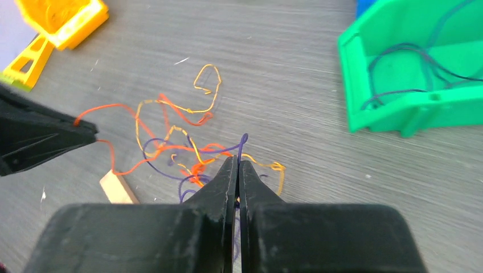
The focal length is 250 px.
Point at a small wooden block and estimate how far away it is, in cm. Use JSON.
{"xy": [118, 191], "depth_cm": 31.5}
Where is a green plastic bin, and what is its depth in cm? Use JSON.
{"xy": [401, 21], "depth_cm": 24.9}
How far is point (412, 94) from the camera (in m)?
0.191
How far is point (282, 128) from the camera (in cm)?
29.7
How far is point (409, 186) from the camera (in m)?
0.236
